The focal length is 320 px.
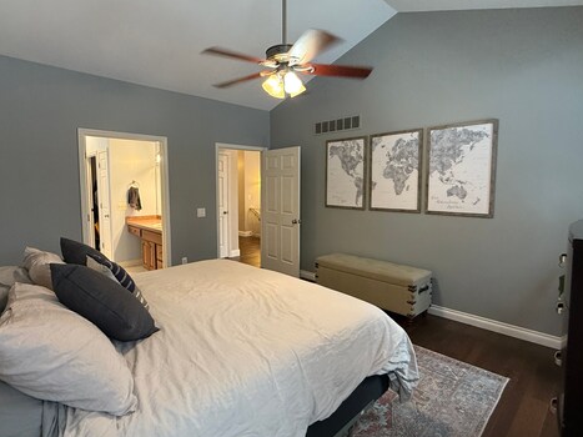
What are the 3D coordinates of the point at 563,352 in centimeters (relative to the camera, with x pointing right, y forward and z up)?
(112, 141, -55)

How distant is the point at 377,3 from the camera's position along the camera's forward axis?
329cm

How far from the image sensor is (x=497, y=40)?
2960 mm

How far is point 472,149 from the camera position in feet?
10.4

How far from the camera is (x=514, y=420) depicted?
2.10m

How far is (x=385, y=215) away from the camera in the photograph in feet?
12.8

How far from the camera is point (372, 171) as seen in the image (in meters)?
3.94

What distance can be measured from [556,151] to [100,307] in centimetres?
346

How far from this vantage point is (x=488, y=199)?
315cm

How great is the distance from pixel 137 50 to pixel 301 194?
2.69 m

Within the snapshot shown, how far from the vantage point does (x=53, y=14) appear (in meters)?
2.51

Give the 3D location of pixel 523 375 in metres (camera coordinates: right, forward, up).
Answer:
(1.73, 2.55, -1.17)

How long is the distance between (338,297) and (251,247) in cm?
524

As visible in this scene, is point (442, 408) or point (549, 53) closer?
point (442, 408)

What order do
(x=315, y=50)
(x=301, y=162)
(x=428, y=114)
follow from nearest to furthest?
(x=315, y=50), (x=428, y=114), (x=301, y=162)

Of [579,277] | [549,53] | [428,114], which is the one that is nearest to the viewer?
[579,277]

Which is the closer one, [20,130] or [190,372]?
[190,372]

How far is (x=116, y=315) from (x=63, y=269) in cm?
28

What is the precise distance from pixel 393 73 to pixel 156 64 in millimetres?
2617

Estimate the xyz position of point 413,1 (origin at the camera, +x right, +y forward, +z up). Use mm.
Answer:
(1165, 3113, 2084)

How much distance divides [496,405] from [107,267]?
2.56m

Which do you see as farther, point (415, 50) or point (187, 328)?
point (415, 50)

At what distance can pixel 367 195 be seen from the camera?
402 cm
